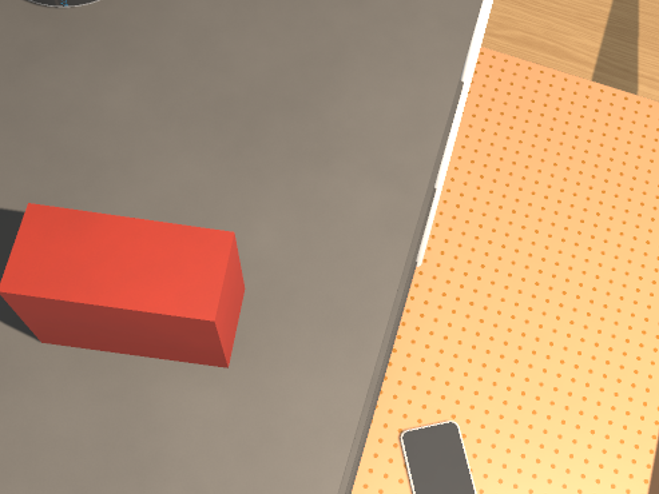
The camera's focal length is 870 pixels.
In this photo, does the phone near [444, 490] lie less than 70 cm from the point the shot was taken from?
A) No
B) Yes
A

In this photo, does the block near [126, 285] lie less than 60 cm from the point the shot was taken from?
A) No
B) Yes
B

In this photo, does the spot at pixel [405, 451] lie less than 50 cm from the point the shot was taken from?
A) Yes
B) No
B

In this photo, does the spot at pixel [70, 163] lie less than 90 cm from the point the shot was taken from?
A) Yes
B) No
A

In this photo, does the spot at pixel [207, 323] lie less than 21 cm from the point the shot was taken from?
A) No
B) Yes
A

In this photo, does the spot at pixel [110, 389] lie less than 110 cm from the point the shot was taken from?
A) Yes
B) No
A

Identify the one closer to the camera: the spot at pixel [71, 402] or the spot at pixel [425, 83].
A) the spot at pixel [425, 83]
B) the spot at pixel [71, 402]
B

I'd like the distance from the camera to the spot at pixel [103, 329].
A) 41 cm
B) 20 cm
A

